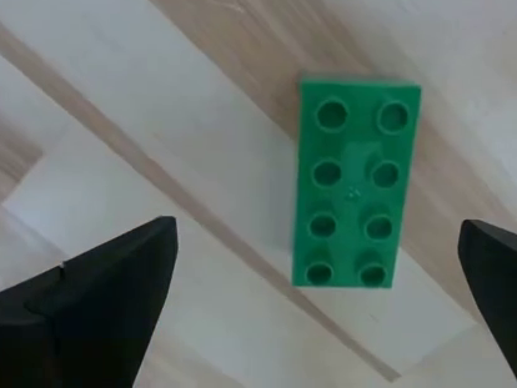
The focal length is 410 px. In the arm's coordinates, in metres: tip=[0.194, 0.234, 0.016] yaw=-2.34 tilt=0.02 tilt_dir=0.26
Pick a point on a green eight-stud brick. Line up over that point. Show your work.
Green eight-stud brick: pixel (355, 182)
Spot straight below the gripper: (320, 221)
Gap right in the picture ≈ 0.009 m
Gap up in the picture ≈ 0.011 m
Picture right, in the arm's axes = (cos(yaw), sin(yaw)) = (cos(-2.34), sin(-2.34)) = (-0.696, -0.718)
Picture up, in the arm's axes = (-sin(yaw), cos(yaw)) = (0.718, -0.696)
Move = gap right × picture right + gap up × picture up = 0.009 × (-0.696, -0.718) + 0.011 × (0.718, -0.696) = (0.002, -0.014) m
New position = tip + move = (0.194, 0.234) + (0.002, -0.014) = (0.196, 0.220) m
Length of the move = √(0.002² + (-0.014)²) = 0.014 m
Lined up already (within 0.02 m)? 0.014 < 0.02, so yes
